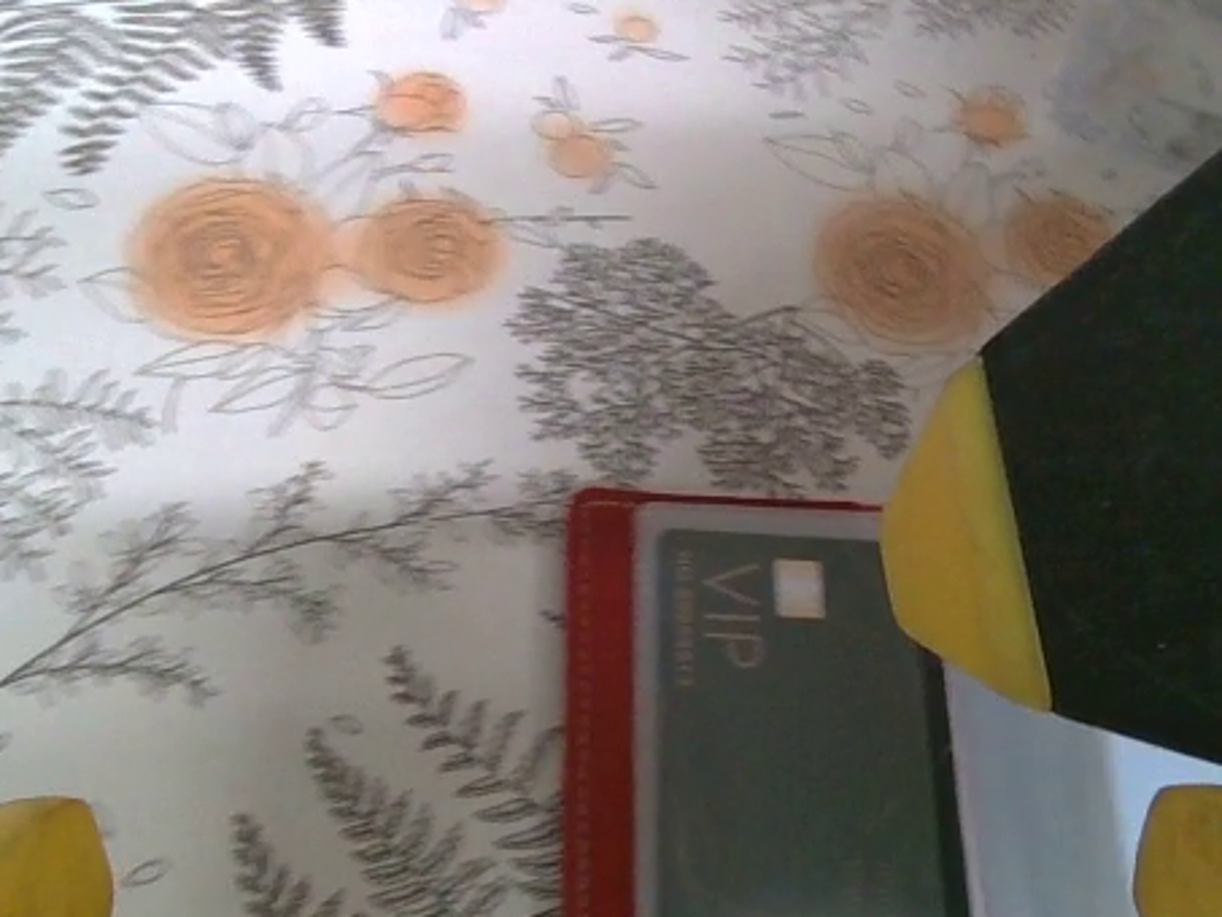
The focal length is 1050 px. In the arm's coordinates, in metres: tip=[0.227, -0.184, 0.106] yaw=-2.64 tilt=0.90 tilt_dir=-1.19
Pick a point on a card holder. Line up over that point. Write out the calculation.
Card holder: pixel (602, 834)
Where the gripper would land: (541, 890)
Error right in the picture ≈ 0.009 m
Error up in the picture ≈ 0.009 m
Picture right, in the arm's axes = (cos(yaw), sin(yaw)) = (cos(-2.64), sin(-2.64)) = (-0.877, -0.481)
Picture up, in the arm's axes = (-sin(yaw), cos(yaw)) = (0.481, -0.877)
Move = error right × picture right + error up × picture up = 0.009 × (-0.877, -0.481) + 0.009 × (0.481, -0.877) = (-0.004, -0.012) m
Target = tip + move = (0.227, -0.184) + (-0.004, -0.012) = (0.223, -0.196) m
Length of the move = √((-0.004)² + (-0.012)²) = 0.013 m
Lined up already (within 0.02 m)? 0.013 < 0.02, so yes
